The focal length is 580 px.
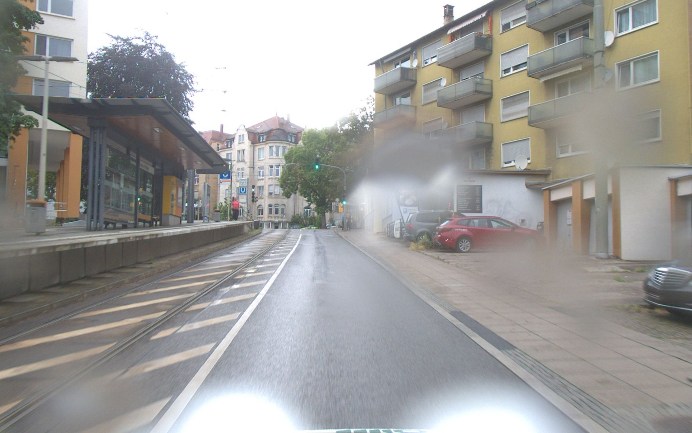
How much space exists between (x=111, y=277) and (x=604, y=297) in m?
9.67

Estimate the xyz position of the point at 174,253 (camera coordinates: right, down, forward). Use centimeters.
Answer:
(-567, 124, 1860)

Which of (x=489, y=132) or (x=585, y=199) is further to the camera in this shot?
(x=489, y=132)

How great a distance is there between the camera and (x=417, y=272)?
15.6m

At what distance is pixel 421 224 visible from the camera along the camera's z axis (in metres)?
27.3

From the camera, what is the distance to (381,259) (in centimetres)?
1932

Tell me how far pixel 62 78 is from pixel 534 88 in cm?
2895

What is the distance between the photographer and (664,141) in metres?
28.0

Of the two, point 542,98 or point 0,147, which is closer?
point 0,147

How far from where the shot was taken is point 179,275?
1355 centimetres

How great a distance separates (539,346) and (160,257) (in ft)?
42.3

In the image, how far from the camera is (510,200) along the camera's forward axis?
111ft

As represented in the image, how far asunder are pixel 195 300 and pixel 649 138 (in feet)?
85.7

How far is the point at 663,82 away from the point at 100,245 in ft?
86.7

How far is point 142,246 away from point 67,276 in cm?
491

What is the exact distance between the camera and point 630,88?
29669 mm

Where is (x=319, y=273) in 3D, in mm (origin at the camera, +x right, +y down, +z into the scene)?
(-806, 1468, 14809)

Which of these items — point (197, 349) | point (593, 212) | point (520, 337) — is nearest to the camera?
point (197, 349)

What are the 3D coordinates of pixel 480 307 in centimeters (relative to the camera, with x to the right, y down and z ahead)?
(213, 148, 956)

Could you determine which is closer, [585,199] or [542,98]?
[585,199]

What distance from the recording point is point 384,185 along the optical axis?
47634 millimetres

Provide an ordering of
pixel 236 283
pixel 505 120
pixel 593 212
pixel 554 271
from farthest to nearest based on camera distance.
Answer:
pixel 505 120, pixel 593 212, pixel 554 271, pixel 236 283

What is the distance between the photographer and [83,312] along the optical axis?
8365mm
